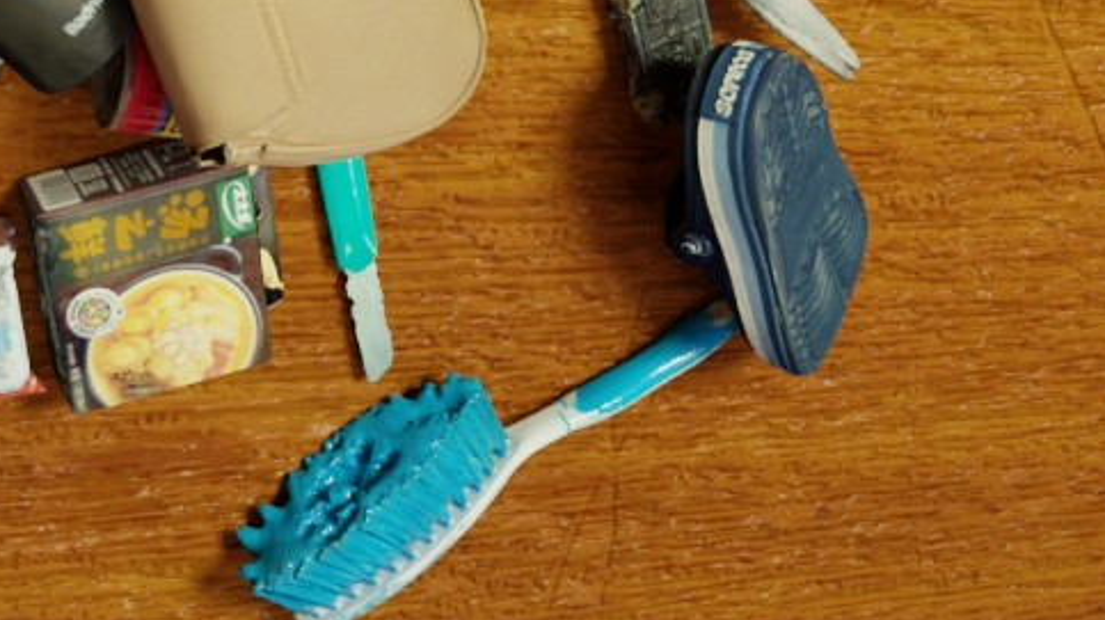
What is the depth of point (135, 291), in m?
0.976
